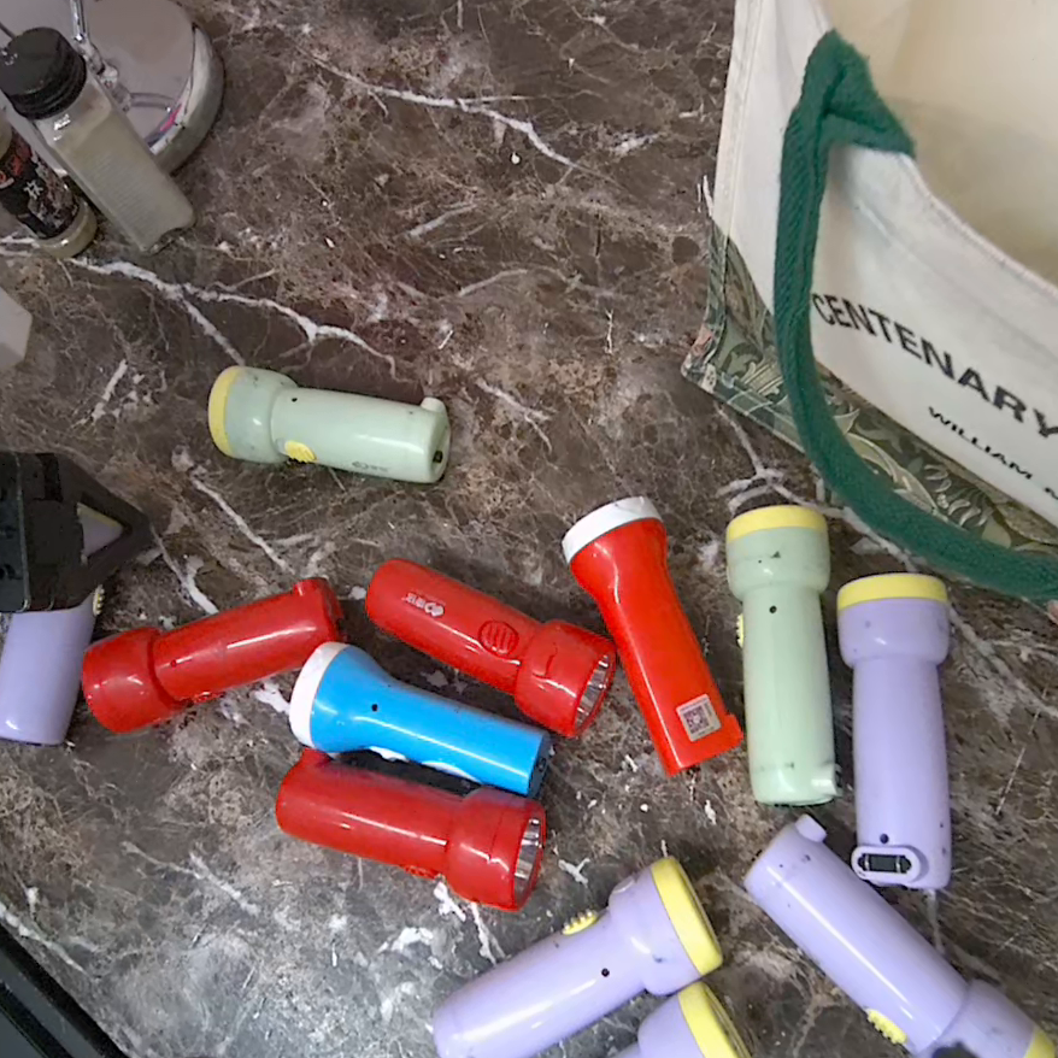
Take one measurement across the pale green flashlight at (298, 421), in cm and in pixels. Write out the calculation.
Actual size ≈ 12.5 cm
Edge pixels: (209, 407), (448, 447)
Size in the image = √((448 - 209)² + (447 - 407)²) = 242 px
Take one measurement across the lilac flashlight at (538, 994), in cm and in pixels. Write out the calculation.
Actual size ≈ 12.1 cm
Edge pixels: (437, 1049), (701, 907)
Size in the image = √((701 - 437)² + (1049 - 907)²) = 300 px
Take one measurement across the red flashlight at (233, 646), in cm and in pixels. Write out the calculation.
Actual size ≈ 12.6 cm
Edge pixels: (86, 695), (340, 611)
Size in the image = √((340 - 86)² + (695 - 611)²) = 268 px
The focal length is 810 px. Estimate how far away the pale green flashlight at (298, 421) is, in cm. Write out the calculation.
Depth = focal length · actual size / size in the image = 810 · 12.5 / 242 = 41.8 cm
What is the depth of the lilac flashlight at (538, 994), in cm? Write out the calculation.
Depth = focal length · actual size / size in the image = 810 · 12.1 / 300 = 32.7 cm
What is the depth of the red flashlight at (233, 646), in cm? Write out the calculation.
Depth = focal length · actual size / size in the image = 810 · 12.6 / 268 = 38.1 cm
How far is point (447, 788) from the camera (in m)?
0.386
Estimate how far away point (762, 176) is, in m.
0.288
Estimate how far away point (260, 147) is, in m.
0.516
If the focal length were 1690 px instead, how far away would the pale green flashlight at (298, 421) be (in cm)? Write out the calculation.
Depth = focal length · actual size / size in the image = 1690 · 12.5 / 242 = 87.3 cm
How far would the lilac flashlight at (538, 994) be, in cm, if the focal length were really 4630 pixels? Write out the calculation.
Depth = focal length · actual size / size in the image = 4630 · 12.1 / 300 = 186.7 cm
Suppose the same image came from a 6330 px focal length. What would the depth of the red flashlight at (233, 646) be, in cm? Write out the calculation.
Depth = focal length · actual size / size in the image = 6330 · 12.6 / 268 = 297.6 cm
